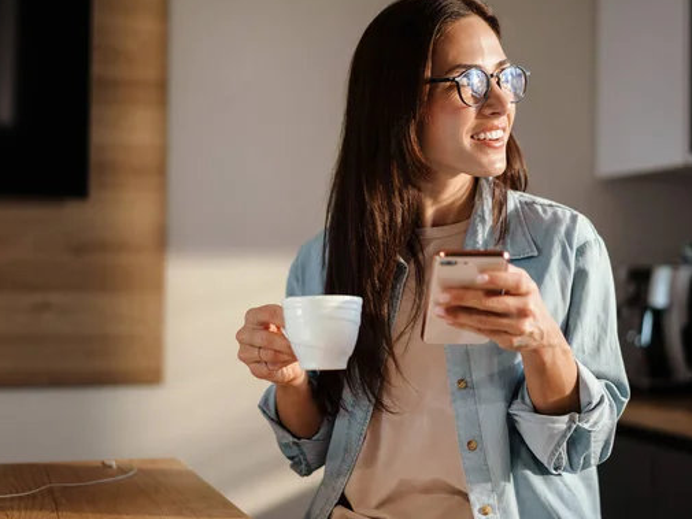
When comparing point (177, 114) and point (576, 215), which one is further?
point (177, 114)

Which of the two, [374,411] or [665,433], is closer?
[374,411]

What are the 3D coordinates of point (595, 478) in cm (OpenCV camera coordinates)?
(36, 32, 155)

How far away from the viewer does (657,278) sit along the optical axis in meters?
2.79

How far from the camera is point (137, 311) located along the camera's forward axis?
9.30 ft

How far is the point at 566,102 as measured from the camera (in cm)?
322

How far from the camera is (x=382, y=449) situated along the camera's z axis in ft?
5.12

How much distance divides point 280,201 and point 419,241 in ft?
4.44

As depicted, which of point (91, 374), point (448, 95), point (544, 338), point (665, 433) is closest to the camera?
point (544, 338)

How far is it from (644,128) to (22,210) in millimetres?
1697

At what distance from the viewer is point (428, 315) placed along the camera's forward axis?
4.00 ft

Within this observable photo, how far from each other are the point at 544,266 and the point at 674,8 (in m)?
1.61

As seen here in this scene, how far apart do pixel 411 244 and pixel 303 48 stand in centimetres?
147

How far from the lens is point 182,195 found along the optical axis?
9.45ft

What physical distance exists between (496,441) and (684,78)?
65.9 inches

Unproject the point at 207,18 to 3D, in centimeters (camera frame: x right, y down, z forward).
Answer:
(-37, -65, 289)

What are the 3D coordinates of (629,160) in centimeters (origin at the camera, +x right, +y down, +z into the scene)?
(82, -28, 309)

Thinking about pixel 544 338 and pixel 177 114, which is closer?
pixel 544 338

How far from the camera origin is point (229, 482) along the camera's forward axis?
289cm

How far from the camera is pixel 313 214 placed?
9.76 ft

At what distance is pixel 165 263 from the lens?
2863 mm

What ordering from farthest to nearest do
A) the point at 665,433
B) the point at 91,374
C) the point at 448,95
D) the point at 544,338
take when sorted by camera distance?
the point at 91,374 > the point at 665,433 > the point at 448,95 > the point at 544,338

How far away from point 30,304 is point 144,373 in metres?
0.34
